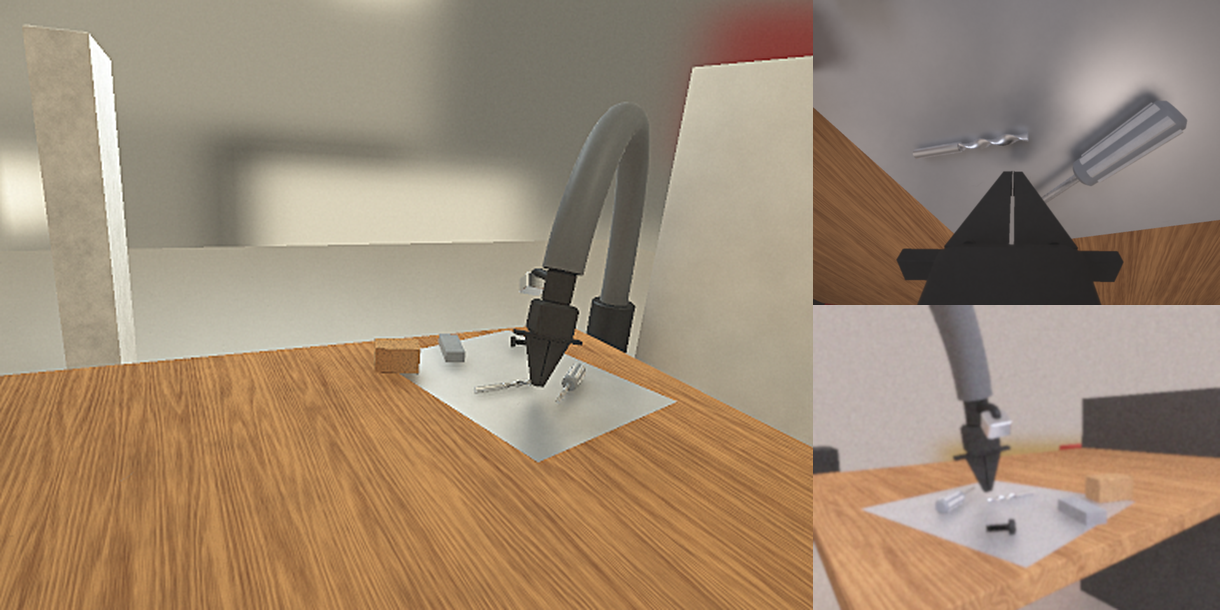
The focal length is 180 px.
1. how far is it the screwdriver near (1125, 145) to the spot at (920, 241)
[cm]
29.3 centimetres
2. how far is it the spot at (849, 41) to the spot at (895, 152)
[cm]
8.8 centimetres
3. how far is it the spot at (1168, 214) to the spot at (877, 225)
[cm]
34.7 centimetres
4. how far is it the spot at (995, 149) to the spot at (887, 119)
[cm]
9.1 centimetres
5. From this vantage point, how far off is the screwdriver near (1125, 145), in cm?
10.9 centimetres
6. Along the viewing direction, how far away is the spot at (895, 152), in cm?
16.9 centimetres
